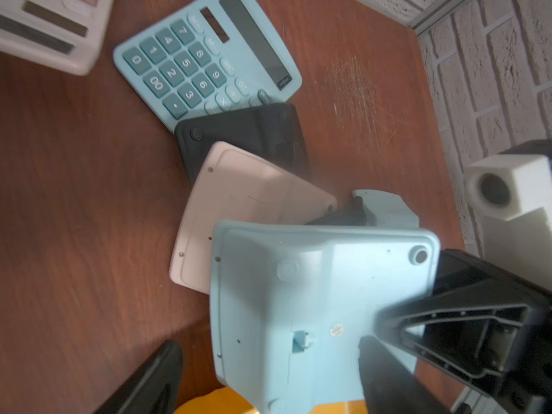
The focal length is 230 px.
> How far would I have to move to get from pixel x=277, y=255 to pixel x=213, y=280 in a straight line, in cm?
approximately 5.2 centimetres
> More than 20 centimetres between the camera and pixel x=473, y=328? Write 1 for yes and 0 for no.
0
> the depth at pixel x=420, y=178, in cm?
approximately 46.2 centimetres
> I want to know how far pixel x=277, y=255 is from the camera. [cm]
approximately 11.1 centimetres
